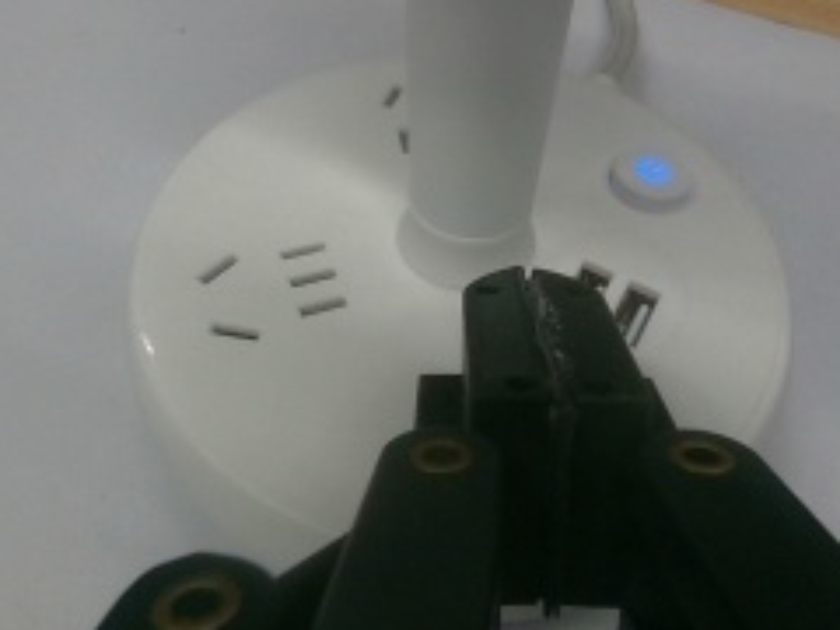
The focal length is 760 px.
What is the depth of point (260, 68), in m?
0.213
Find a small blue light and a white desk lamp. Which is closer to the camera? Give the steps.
Small blue light: pixel (656, 169), depth ≈ 14.9 cm
White desk lamp: pixel (432, 169), depth ≈ 11.7 cm
Comparison: 11.7 < 14.9
Closer to the camera: white desk lamp
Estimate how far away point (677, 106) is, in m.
0.216
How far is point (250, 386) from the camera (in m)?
0.116
